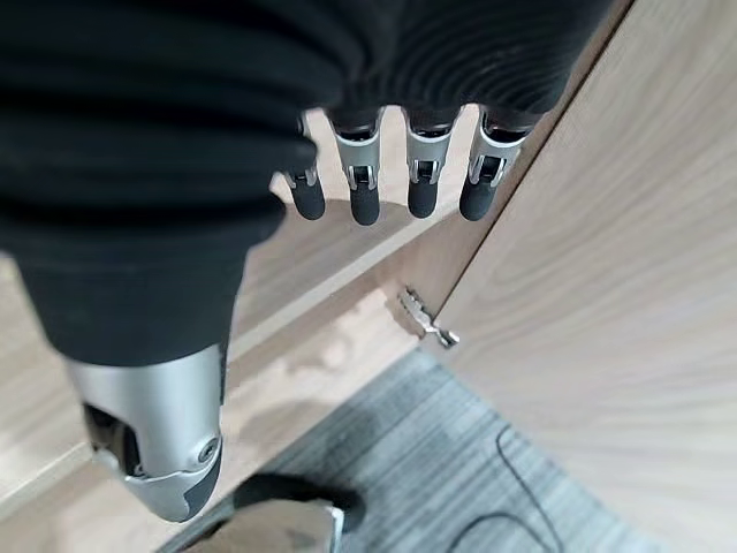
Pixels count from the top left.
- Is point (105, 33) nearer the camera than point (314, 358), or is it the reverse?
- point (105, 33)
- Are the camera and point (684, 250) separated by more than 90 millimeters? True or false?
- true
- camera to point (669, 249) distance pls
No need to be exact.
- 201 millimeters
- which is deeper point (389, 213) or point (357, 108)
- point (389, 213)
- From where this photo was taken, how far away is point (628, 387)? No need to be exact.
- 305 millimeters
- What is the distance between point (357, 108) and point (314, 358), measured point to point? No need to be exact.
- 476 millimeters
